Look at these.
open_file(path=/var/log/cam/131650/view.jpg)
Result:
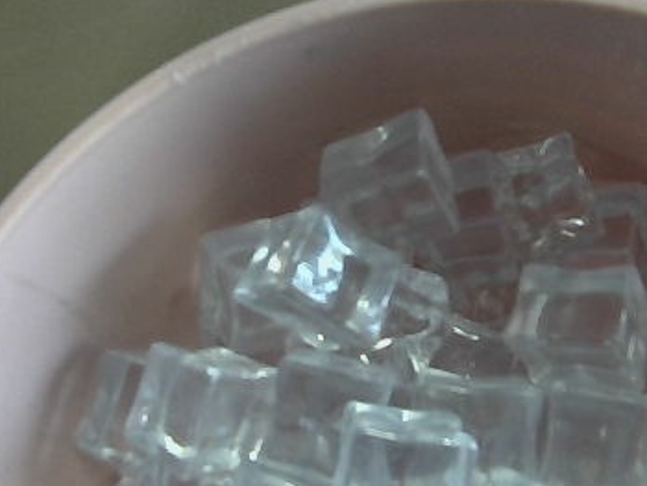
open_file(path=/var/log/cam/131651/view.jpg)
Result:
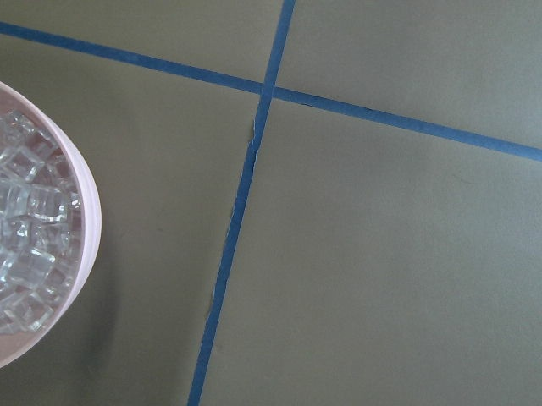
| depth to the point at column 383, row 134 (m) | 0.340 |
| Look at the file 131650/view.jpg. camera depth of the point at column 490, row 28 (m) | 0.143 |
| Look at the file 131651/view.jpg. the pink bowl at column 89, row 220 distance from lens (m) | 0.256 |
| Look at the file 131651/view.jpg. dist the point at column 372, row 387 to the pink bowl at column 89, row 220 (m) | 0.269 |
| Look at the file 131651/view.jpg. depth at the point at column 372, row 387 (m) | 0.340 |
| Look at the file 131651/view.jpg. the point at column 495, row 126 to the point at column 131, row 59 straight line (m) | 0.321 |
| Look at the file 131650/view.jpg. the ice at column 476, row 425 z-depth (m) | 0.168 |
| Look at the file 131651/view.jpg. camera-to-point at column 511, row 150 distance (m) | 0.341 |
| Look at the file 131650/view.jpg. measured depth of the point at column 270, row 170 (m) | 0.182 |
